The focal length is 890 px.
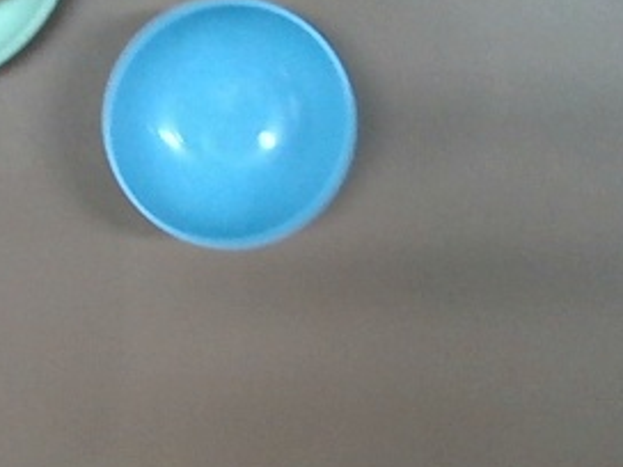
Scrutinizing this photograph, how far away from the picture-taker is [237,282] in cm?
55.8

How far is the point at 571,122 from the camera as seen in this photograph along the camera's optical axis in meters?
0.57

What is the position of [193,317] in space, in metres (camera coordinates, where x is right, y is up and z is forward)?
(-0.075, -0.053, 0.558)

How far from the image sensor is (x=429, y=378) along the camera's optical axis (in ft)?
1.95

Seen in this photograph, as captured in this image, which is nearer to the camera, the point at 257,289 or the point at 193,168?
the point at 193,168

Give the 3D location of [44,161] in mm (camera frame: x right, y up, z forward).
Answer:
(-161, 44, 520)

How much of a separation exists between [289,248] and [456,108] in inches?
5.16

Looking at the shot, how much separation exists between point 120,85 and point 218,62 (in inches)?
2.50

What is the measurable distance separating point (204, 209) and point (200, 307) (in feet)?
0.25

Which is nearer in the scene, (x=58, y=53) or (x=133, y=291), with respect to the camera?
(x=58, y=53)

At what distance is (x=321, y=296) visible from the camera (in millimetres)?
569

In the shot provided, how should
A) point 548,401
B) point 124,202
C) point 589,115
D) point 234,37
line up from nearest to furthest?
point 234,37 → point 124,202 → point 589,115 → point 548,401

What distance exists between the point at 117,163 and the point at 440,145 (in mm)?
201

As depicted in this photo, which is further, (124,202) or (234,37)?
(124,202)

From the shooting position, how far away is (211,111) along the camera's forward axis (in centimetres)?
51.8

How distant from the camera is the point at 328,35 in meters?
0.54

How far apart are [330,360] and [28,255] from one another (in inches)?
8.02

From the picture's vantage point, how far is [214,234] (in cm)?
50.2

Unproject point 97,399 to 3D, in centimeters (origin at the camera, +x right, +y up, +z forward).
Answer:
(-13.8, -10.7, 55.8)

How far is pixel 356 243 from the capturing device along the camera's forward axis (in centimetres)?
56.6

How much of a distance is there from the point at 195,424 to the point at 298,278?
11.8 cm

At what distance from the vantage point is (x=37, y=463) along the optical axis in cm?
56.0

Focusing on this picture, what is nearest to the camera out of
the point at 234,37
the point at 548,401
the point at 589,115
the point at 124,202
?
the point at 234,37
